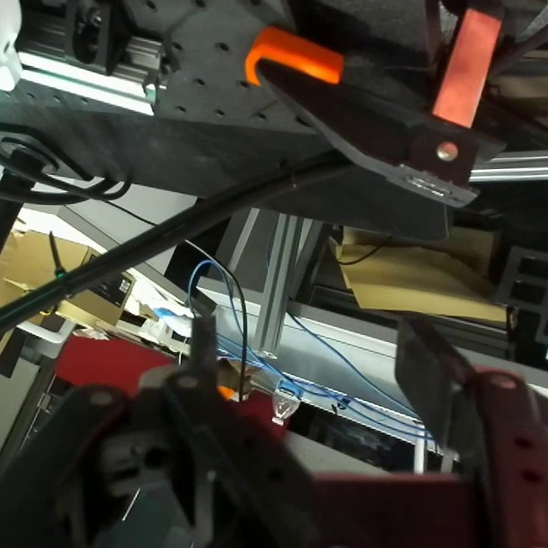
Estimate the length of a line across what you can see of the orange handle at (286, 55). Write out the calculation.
True span ≈ 3.7 cm
Edges: (246, 56), (341, 54)
Span in pixels = √((341 − 246)² + (56 − 54)²) = 95 px
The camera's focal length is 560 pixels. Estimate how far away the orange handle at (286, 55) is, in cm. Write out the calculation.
Distance from the camera = focal length × true span / span in pixels = 560 × 3.7 / 95 = 21.8 cm
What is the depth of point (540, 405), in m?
0.123
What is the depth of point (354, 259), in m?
1.749
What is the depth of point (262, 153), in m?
0.353
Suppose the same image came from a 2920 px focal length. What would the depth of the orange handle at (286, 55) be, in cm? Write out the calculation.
Distance from the camera = focal length × true span / span in pixels = 2920 × 3.7 / 95 = 113.7 cm
